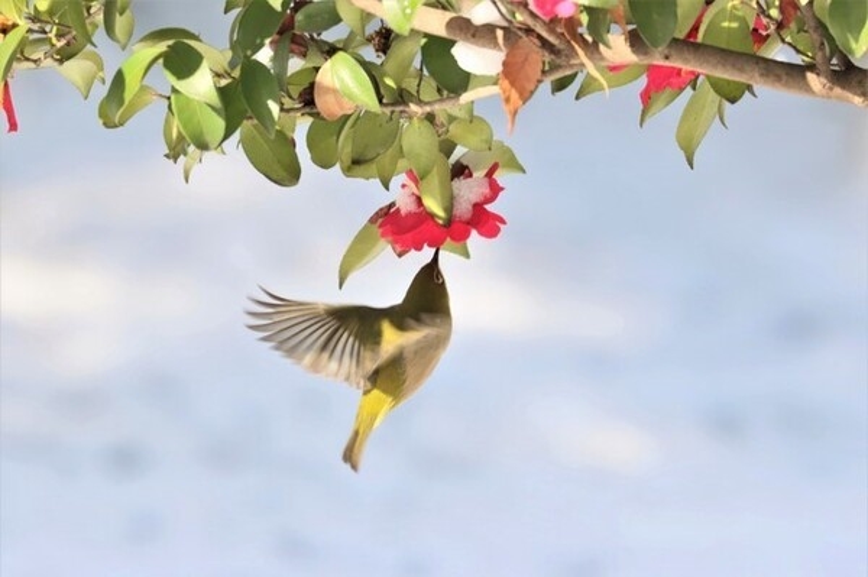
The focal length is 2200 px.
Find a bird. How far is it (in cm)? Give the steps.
Pixel: (363, 344)
Edges: (262, 339), (447, 342)
Size in pixels = √((447 − 262)² + (342 − 339)²) = 185 px
Actual size ≈ 10.2 cm
Depth = focal length × actual size / size in pixels = 2200 × 10.2 / 185 = 121.3 cm
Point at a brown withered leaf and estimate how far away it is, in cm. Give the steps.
Pixel: (520, 77)
Edges: (509, 130), (527, 39)
Size in pixels = √((527 − 509)² + (130 − 39)²) = 93 px
Actual size ≈ 4.0 cm
Depth = focal length × actual size / size in pixels = 2200 × 4.0 / 93 = 94.6 cm
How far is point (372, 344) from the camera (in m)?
1.213
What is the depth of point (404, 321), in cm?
121.9
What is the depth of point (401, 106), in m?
1.089
